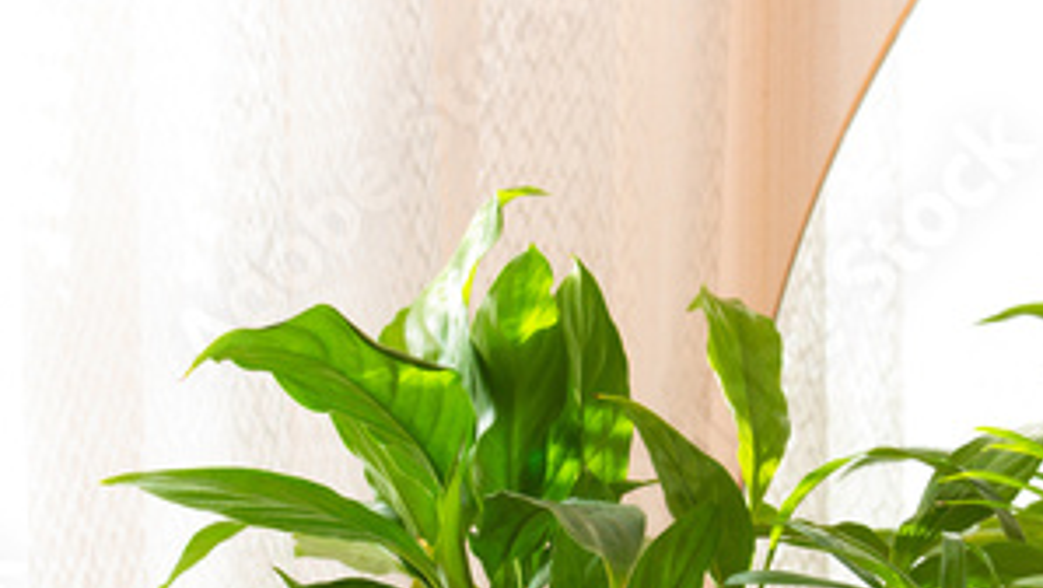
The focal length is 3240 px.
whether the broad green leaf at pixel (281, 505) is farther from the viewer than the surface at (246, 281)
no
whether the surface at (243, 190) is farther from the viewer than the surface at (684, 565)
yes
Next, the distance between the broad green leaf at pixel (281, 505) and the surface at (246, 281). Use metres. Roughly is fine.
Straight line: 0.3 metres.
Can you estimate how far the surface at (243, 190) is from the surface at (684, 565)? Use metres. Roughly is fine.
About 0.4 metres, straight-line.
